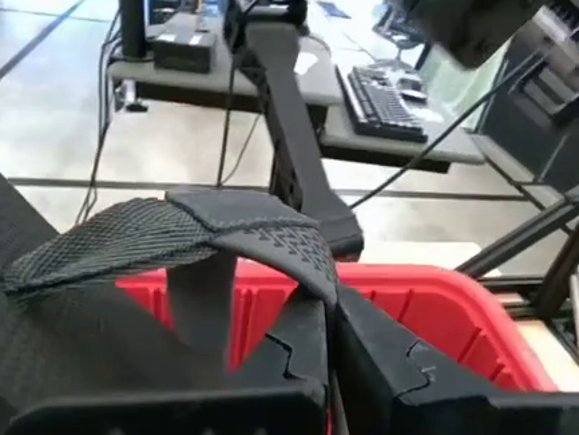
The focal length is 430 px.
(1) Find the real distance, not the image one, between the spot at (38, 27) and the black thong flip-flop seen at (179, 238). [m] Just the number.
Solution: 5.473
(2) The spot at (376, 292) from the spot at (284, 333), distance (m)? Just the number.
Solution: 0.269
(3) In this photo, does the spot at (376, 292) lie less than 0.17 m from the point the shot was taken from?
Solution: No.
(4) Please tell me the depth of the black thong flip-flop seen at (179, 238) as seen from the camera. [m] Just the number.
Solution: 0.092
(5) How far from the camera would you say the spot at (284, 333) is (m)? Just the number.
Solution: 0.076
(6) quick q: the spot at (543, 194) under 1 m from the cam?
Solution: No.
(7) Give the depth of the spot at (95, 142) relative to the camera. [m] Just the number.
Solution: 2.729
